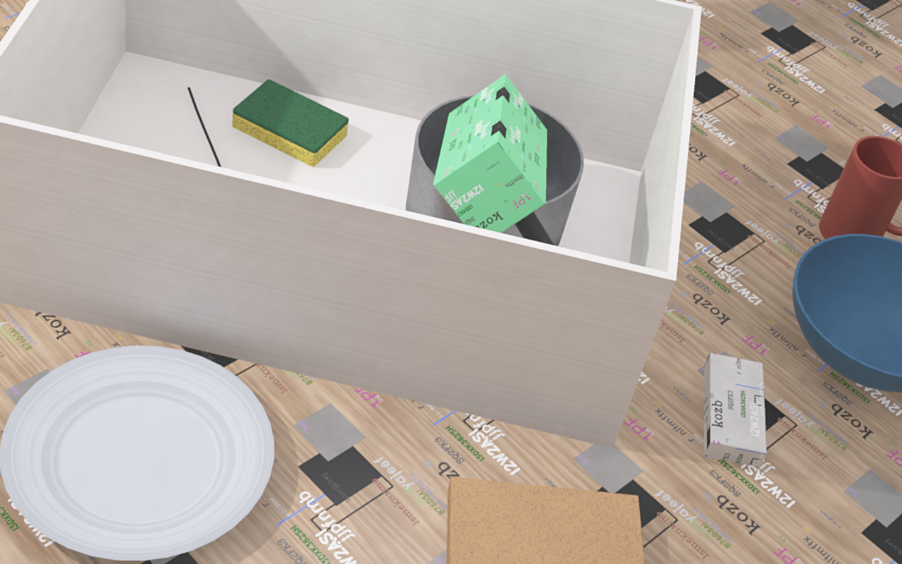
Of the two, the sponge located at [290, 123] and the plate located at [137, 452], the farther is the sponge.
The depth gap between the surface at [95, 144] and the farther surface at [449, 216] is 0.2 meters.
The surface at [157, 542] has a depth from the camera of 1.2 meters.
From the viewpoint of this photo, the surface at [261, 260] is 1.2 meters away.
Measured from the camera, the box located at [734, 410] is 1.3 meters away.
Relative to the camera, the surface at [600, 161] sits at a depth of 1.6 meters.
